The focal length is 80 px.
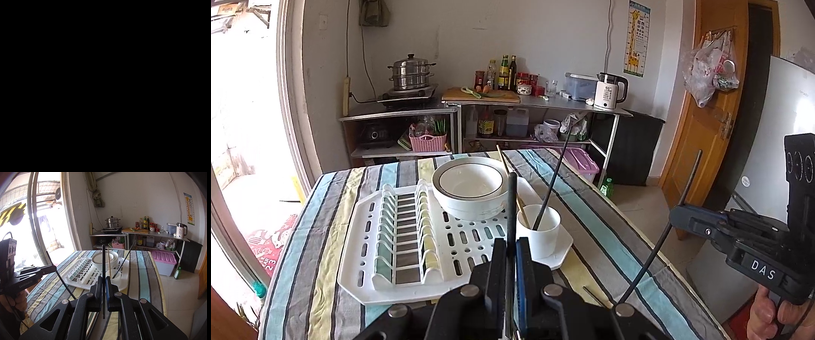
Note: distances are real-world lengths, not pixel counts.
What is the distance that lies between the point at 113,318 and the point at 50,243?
394.9cm

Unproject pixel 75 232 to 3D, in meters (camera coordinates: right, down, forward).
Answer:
(-0.470, -0.460, 1.293)

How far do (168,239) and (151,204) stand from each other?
2.396 ft

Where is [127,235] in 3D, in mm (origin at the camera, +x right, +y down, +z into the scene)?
(390, -377, 1200)

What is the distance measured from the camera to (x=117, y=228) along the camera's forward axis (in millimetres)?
1313

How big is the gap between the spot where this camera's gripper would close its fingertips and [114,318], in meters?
0.203

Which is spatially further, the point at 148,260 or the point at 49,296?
the point at 148,260

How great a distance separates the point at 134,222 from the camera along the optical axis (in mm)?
1415

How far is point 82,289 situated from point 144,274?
1.094ft

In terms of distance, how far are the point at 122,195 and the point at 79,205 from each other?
2.928 feet

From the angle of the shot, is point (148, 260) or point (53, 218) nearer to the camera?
point (148, 260)

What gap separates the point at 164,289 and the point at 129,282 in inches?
41.02

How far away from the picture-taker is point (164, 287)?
92.6 cm

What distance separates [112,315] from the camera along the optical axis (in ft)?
0.771

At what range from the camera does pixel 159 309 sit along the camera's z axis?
0.198 metres

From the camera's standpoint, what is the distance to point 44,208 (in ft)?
6.468

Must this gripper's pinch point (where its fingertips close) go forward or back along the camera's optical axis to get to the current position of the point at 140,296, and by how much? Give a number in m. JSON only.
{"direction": "forward", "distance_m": 0.151}

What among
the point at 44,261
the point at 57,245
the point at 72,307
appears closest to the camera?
the point at 72,307

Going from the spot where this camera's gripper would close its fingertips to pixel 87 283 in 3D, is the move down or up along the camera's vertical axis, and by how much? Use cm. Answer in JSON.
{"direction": "down", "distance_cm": 9.3}

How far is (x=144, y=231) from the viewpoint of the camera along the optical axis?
110.1cm

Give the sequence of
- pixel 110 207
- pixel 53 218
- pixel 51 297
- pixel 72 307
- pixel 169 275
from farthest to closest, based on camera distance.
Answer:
1. pixel 53 218
2. pixel 110 207
3. pixel 169 275
4. pixel 51 297
5. pixel 72 307

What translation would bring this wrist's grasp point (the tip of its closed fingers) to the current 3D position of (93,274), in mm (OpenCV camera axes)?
(-57, 54, 326)

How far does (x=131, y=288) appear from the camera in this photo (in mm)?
329

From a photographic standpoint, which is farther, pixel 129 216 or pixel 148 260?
pixel 129 216

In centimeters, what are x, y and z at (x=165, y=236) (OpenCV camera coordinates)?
(95.8, -34.8, 90.3)

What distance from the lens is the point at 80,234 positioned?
133.6 centimetres

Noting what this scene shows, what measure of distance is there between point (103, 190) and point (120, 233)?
1.135m
